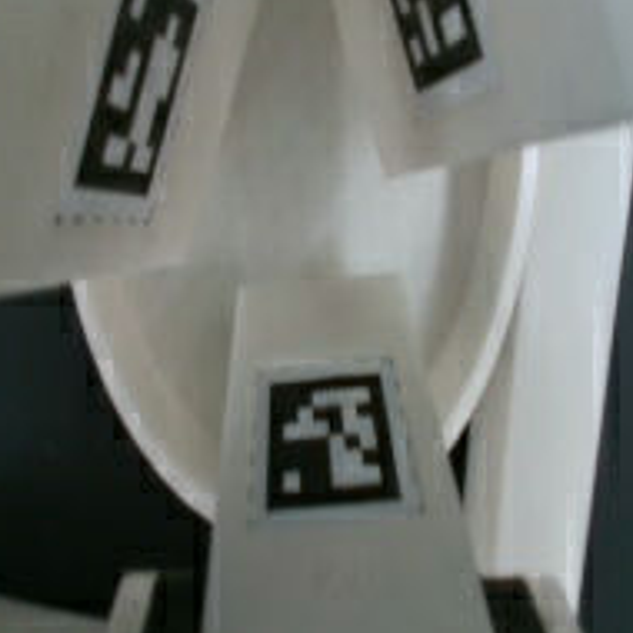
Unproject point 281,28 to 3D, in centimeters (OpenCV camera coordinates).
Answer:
(-0.9, -4.3, 13.9)

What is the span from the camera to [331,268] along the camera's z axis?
0.144 meters

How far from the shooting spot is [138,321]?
0.118 meters

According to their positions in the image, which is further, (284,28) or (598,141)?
(284,28)

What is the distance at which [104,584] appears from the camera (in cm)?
17.0

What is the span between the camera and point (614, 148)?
0.113 m

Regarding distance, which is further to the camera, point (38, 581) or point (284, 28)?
point (38, 581)

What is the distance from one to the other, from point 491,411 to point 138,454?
10.5 cm

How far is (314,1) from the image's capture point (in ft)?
0.451

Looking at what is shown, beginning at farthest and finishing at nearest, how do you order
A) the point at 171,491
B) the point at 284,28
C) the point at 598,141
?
the point at 171,491 > the point at 284,28 > the point at 598,141

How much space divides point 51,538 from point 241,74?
0.344ft

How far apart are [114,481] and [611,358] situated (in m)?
0.149

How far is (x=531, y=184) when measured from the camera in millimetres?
116

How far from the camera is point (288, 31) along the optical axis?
13.9 centimetres

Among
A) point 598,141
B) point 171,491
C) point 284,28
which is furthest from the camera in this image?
point 171,491

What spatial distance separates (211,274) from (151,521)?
0.188 ft

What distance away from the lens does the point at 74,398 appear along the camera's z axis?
6.39 inches

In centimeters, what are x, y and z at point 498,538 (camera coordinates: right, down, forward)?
(4.4, 3.0, 12.9)

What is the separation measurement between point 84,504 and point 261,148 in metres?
0.088

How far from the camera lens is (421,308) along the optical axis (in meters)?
0.138

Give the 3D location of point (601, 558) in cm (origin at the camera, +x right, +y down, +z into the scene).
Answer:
(8.5, 4.1, 15.9)

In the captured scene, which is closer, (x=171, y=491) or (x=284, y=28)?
(x=284, y=28)
